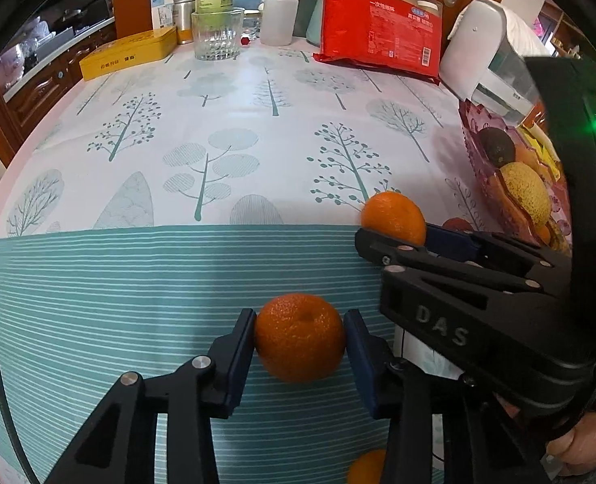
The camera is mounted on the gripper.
Of the two, point (278, 192) and the tablecloth @ (136, 282), the one nearest the camera is the tablecloth @ (136, 282).
Of the two, point (205, 339) and point (358, 355), the one nearest the camera is point (358, 355).
Of the two, point (443, 188) and point (445, 241), the one nearest the camera is point (445, 241).
The distance from the camera to point (273, 221) comes out to 17cm.
Seen from the camera, point (126, 160) lies at a depth of 17cm.
The Euclidean distance from point (126, 160) to the tablecloth @ (136, 282) measures 12cm.
Going straight from point (443, 188) to point (278, 192) covers 17cm.
A string stretched from point (445, 241) to point (205, 339) would measure 16cm.
